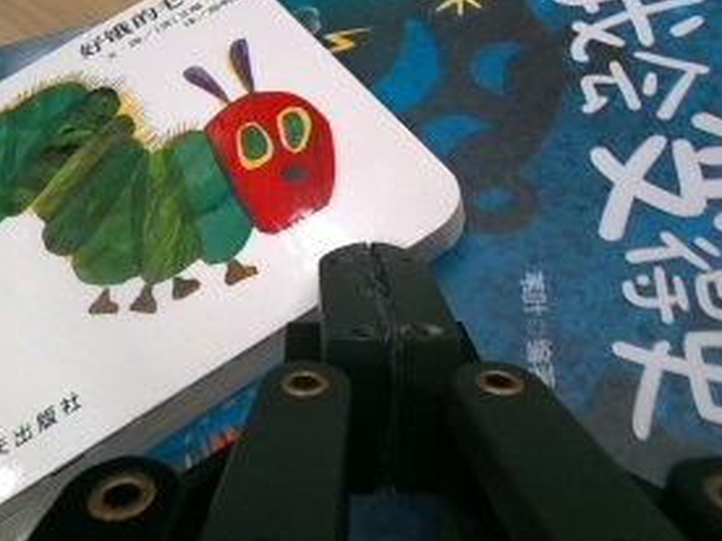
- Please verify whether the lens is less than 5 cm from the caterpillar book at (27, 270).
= no
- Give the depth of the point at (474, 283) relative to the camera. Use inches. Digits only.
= 4.5
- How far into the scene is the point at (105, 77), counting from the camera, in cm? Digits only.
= 15.7
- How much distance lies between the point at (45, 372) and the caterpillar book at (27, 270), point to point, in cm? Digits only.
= 3.0
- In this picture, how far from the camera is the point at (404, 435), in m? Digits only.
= 0.075
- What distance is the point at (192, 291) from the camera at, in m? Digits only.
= 0.100
